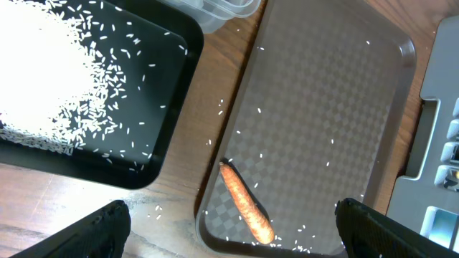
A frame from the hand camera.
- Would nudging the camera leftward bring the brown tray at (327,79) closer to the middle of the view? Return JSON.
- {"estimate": "no"}
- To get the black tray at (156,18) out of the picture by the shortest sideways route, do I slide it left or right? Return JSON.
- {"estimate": "left"}
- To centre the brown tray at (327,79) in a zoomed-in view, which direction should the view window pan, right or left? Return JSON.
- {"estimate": "right"}
